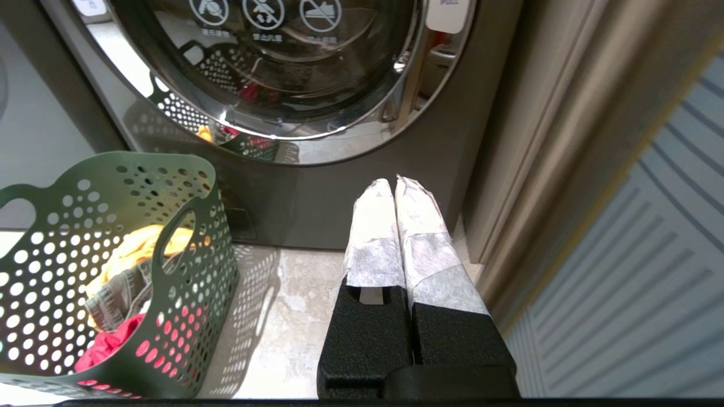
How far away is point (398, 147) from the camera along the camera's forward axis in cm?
62.6

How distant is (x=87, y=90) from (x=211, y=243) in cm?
36.2

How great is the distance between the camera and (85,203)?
658 mm

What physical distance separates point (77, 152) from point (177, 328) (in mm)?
452

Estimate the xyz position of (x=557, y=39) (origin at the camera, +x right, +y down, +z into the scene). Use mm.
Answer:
(262, -220, 482)

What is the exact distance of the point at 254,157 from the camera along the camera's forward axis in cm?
64.0

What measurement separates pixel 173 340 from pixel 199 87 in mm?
389

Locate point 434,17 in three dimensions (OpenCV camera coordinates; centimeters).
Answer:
(9.0, -23.4, 45.5)

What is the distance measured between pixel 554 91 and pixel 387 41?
0.820 ft

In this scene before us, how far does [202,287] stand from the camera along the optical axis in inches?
24.11

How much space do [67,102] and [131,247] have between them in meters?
0.289

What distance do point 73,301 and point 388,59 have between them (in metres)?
0.686

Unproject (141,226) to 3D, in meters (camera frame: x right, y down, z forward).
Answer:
(-0.467, 0.049, 0.763)

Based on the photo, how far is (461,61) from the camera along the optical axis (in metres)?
0.501

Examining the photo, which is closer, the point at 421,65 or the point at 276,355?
the point at 421,65

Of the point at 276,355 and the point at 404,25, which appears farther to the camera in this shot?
the point at 276,355

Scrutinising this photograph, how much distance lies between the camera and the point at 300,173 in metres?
0.685

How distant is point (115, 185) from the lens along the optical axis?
68.9 centimetres

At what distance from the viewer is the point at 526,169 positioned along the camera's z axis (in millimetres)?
629

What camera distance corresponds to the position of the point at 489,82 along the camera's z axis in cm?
54.4
